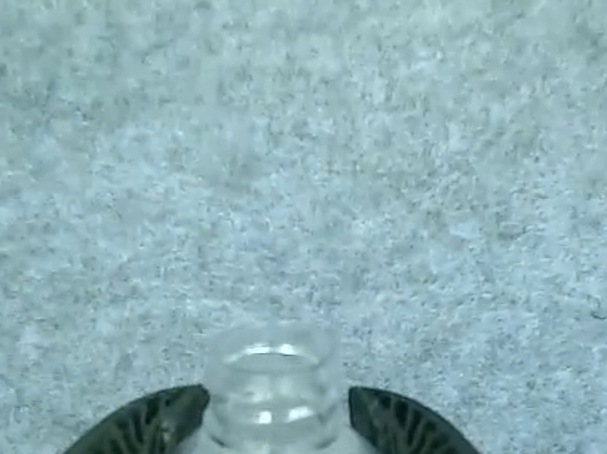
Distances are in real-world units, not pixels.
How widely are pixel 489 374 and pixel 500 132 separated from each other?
0.073 metres

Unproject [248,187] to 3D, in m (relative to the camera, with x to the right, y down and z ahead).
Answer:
(-0.015, -0.011, 0.188)

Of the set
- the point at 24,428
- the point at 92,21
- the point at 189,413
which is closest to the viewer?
the point at 189,413

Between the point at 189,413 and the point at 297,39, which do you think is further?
the point at 297,39

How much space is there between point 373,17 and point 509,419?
0.415ft

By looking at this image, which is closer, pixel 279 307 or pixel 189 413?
pixel 189 413

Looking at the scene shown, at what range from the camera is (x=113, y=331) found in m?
0.196

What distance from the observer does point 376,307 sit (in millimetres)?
197

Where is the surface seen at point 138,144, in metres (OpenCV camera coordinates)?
(-0.045, -0.022, 0.185)

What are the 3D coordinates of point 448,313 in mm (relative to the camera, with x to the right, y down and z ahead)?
(43, 26, 198)

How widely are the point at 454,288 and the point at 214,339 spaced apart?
0.239 ft

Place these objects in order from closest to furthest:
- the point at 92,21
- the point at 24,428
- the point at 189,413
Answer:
the point at 189,413, the point at 92,21, the point at 24,428

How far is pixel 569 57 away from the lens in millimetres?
184

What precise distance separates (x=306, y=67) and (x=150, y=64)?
41 mm

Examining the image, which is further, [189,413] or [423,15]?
[423,15]

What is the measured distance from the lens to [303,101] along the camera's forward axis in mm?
184

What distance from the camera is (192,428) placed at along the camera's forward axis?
0.347ft

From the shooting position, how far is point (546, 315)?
7.82 inches

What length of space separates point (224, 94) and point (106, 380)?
0.092 meters

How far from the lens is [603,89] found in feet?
0.610

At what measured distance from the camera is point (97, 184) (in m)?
0.187

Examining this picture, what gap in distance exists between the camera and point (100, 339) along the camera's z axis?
0.643ft

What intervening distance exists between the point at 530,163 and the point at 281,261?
75 mm
